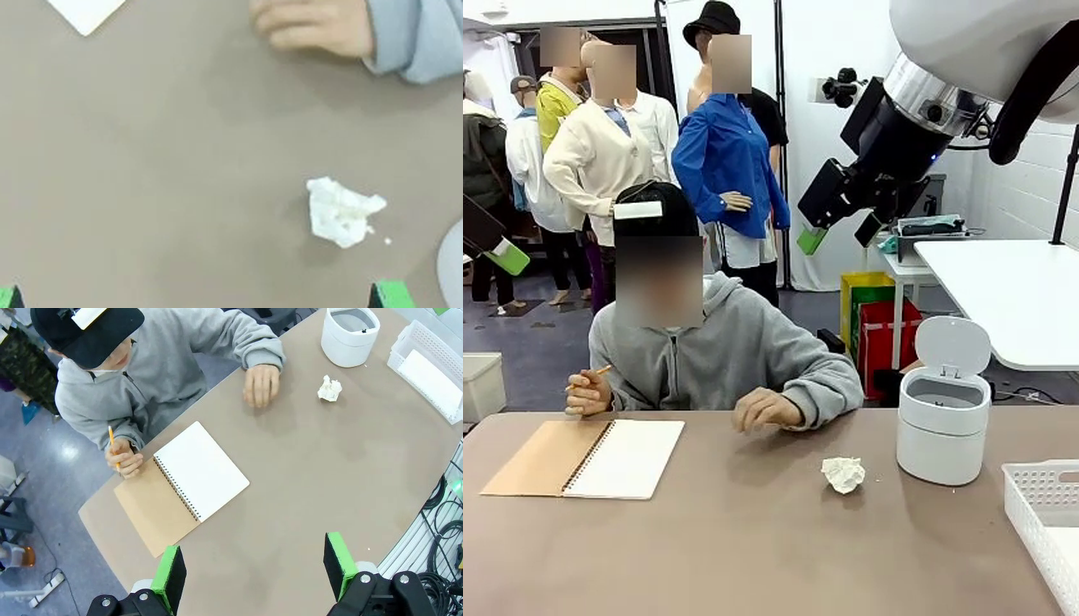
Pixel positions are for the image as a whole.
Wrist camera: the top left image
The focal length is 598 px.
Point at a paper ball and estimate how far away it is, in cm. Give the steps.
Location: (343, 211)
Edge pixels: (308, 203), (370, 225)
Span in the image = √((370 - 308)² + (225 - 203)²) = 66 px
True span ≈ 6.1 cm
Distance = focal length · true span / span in the image = 598 · 6.1 / 66 = 55.3 cm
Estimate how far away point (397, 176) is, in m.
0.550
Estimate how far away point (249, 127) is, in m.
0.563
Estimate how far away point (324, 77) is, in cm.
56.8
